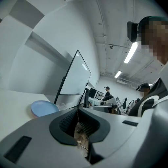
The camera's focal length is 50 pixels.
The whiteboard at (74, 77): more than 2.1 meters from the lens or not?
No.
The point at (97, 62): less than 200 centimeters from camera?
No.
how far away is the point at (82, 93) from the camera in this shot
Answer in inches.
Depth: 67.8 inches.
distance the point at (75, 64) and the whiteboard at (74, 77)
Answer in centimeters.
~27.0 centimeters
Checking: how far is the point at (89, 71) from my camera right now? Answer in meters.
The camera is 1.753 meters from the point at (89, 71).
